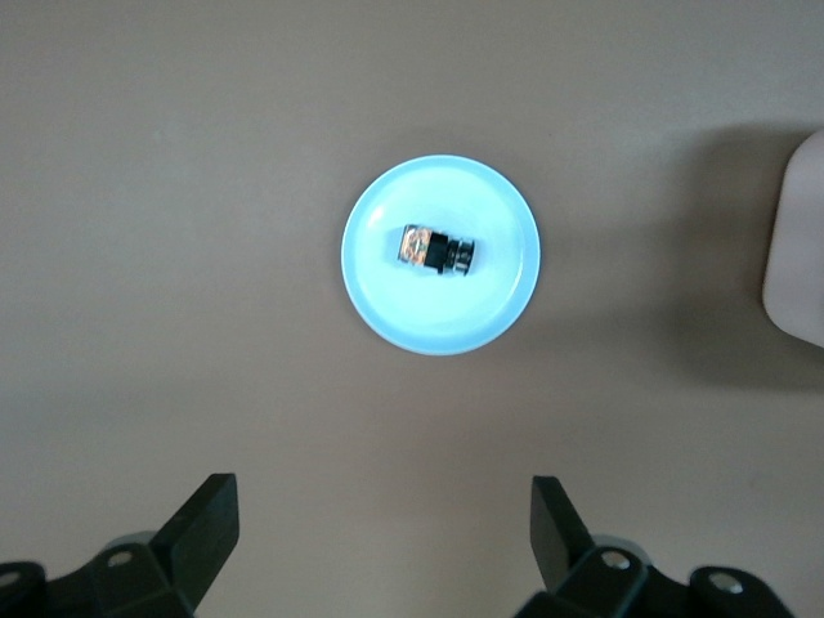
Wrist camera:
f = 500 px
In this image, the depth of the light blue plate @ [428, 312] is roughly 49.1 centimetres.
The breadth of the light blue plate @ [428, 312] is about 18.6 centimetres.
